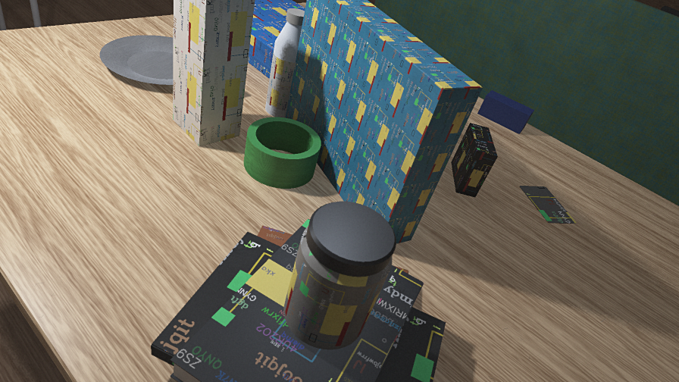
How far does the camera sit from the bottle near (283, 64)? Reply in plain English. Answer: The distance between the lens and the bottle near (283, 64) is 663 mm.
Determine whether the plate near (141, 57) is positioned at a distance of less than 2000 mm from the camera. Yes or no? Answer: Yes.
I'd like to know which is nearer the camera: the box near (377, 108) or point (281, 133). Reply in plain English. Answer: Between the box near (377, 108) and point (281, 133), the one more in the foreground is the box near (377, 108).
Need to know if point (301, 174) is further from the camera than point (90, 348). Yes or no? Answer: Yes.
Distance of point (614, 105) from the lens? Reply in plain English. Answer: Along the camera's viewing axis, point (614, 105) is 1108 mm out.
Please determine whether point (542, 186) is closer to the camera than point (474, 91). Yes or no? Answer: No.
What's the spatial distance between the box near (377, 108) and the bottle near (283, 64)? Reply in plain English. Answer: The bottle near (283, 64) lies at a distance from the box near (377, 108) of about 225 mm.
